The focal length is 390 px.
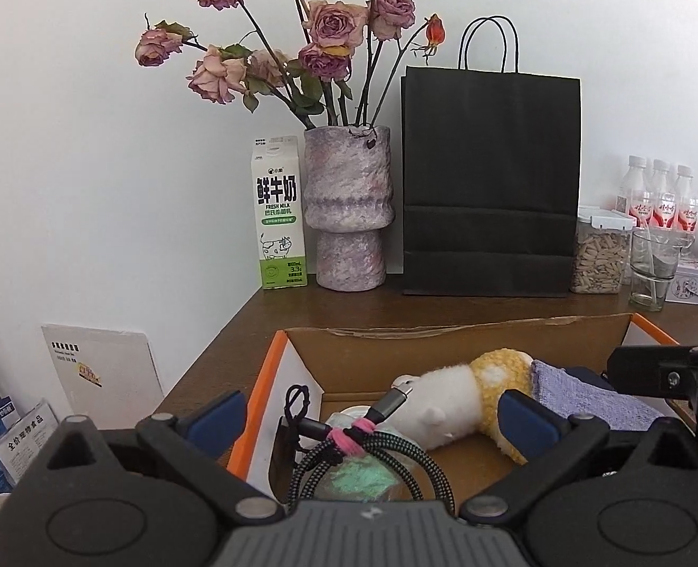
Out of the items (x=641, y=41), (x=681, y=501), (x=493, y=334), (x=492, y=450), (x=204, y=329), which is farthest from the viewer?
(x=204, y=329)

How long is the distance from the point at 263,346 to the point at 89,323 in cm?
69.1

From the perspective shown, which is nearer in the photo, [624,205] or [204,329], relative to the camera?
[624,205]

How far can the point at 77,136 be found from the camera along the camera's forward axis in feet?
2.245

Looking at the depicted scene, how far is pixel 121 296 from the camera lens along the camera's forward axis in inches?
31.33

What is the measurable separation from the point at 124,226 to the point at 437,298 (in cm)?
64.6

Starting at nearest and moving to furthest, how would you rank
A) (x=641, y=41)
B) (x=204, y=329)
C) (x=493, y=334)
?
(x=493, y=334) < (x=641, y=41) < (x=204, y=329)

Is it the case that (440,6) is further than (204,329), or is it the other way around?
(204,329)

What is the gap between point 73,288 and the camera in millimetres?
816

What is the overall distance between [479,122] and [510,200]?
0.386ft

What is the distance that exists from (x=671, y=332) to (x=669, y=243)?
0.467 ft

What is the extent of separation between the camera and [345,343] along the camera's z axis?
0.316 metres

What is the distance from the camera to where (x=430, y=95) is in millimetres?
490

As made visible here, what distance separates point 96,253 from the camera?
0.771 metres

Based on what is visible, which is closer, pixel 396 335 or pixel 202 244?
pixel 396 335

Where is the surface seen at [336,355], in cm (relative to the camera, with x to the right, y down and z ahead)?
(-1.1, 5.9, 32.0)

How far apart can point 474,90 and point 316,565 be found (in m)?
0.560

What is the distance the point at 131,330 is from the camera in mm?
821

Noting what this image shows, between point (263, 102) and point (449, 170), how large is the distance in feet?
1.125

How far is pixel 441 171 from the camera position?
516mm

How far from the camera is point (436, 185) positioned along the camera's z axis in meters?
0.521

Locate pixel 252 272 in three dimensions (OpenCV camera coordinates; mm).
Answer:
(-181, -21, 724)

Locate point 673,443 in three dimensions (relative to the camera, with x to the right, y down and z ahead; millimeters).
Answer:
(79, 39, 66)
